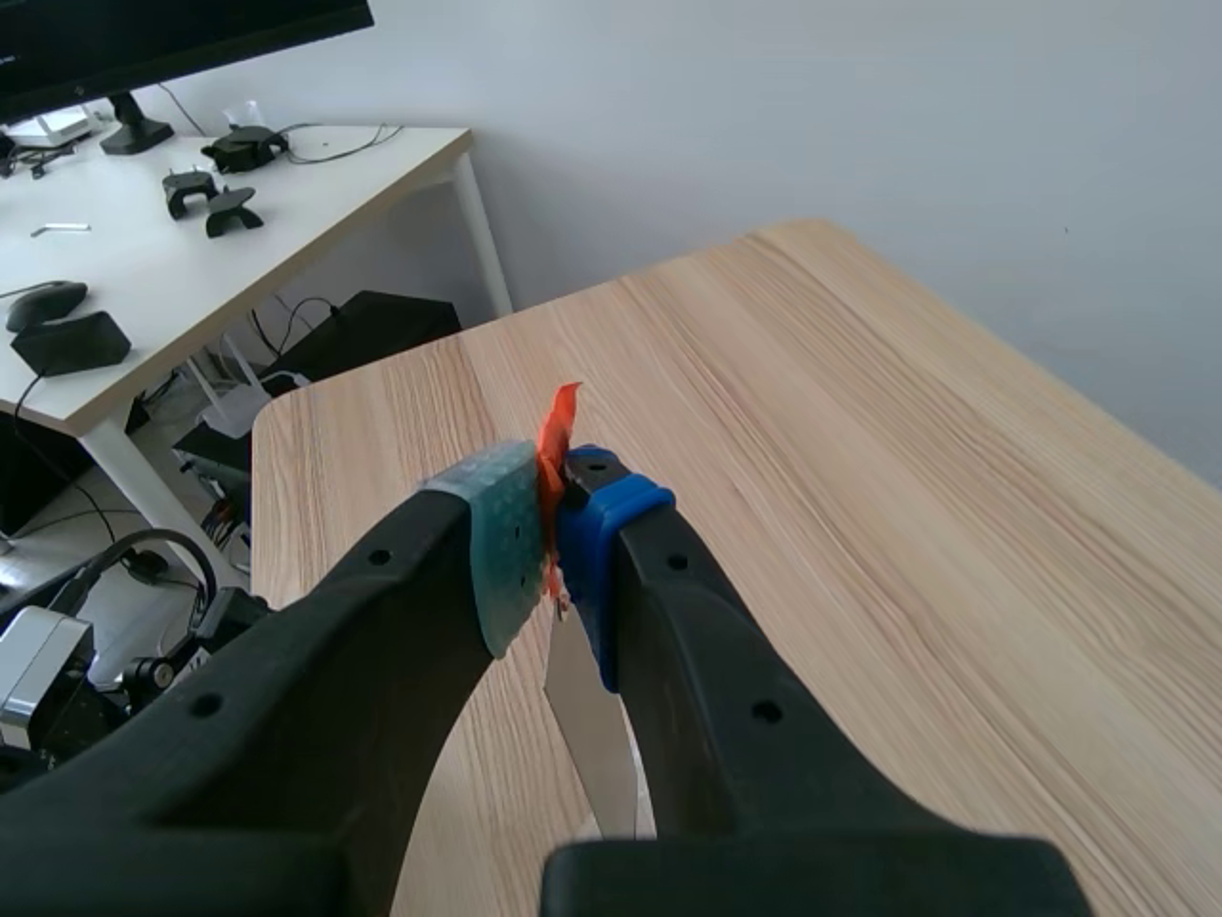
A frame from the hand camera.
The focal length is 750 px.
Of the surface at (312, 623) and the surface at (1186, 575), the surface at (1186, 575) is lower.
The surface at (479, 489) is 317 millimeters above the work surface.
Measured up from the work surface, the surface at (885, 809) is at 329 millimeters.
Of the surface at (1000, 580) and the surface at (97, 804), the surface at (1000, 580) is lower.
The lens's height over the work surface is 391 millimeters.
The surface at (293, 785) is 328 millimeters above the work surface.
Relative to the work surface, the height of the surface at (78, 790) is 341 millimeters.
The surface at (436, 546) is 322 millimeters above the work surface.
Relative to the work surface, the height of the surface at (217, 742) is 337 millimeters.
